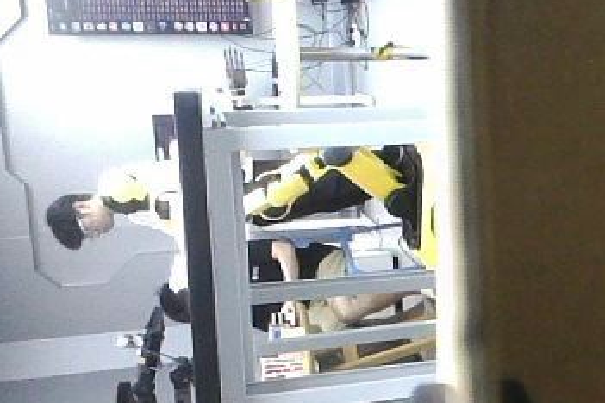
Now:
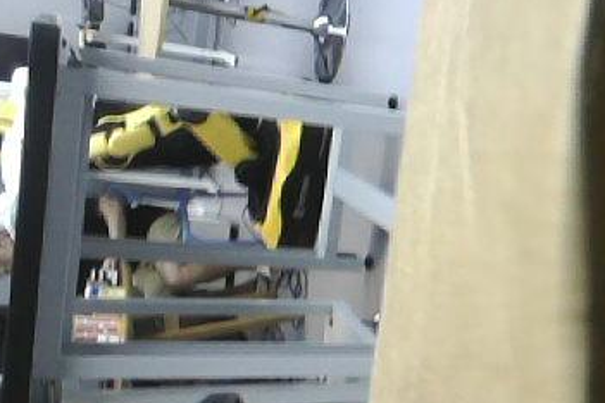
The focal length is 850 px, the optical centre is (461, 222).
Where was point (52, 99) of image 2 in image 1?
[202, 159]
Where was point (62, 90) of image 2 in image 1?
[210, 150]
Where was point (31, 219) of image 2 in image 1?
[201, 273]
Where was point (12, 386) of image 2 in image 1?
out of view
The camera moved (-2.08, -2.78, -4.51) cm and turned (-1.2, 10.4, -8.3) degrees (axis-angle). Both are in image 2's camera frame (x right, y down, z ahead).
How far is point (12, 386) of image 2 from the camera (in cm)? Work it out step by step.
In image 1: out of view, so can't triangulate
Depth by eye ≈ 270.7 cm
